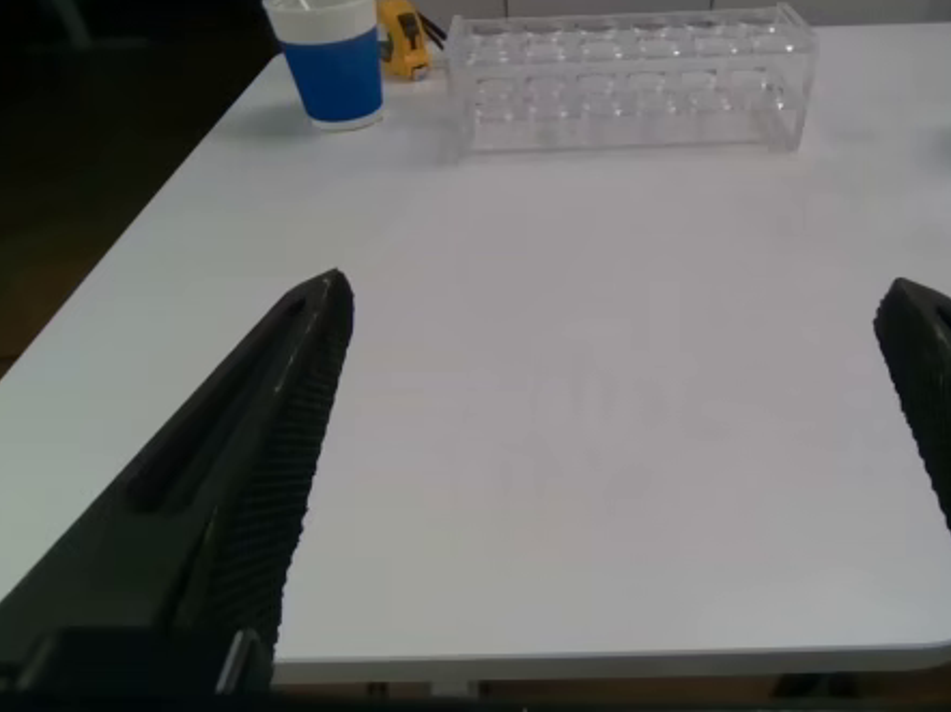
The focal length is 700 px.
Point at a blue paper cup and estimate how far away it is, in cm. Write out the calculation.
Pixel: (325, 33)
Edges: (291, 70), (374, 42)
Span in the image = √((374 - 291)² + (70 - 42)²) = 88 px
Actual span ≈ 6.3 cm
Depth = focal length · actual span / span in the image = 700 · 6.3 / 88 = 50.1 cm
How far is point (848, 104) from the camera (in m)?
0.522
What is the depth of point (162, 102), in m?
2.488
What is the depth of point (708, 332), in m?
0.337
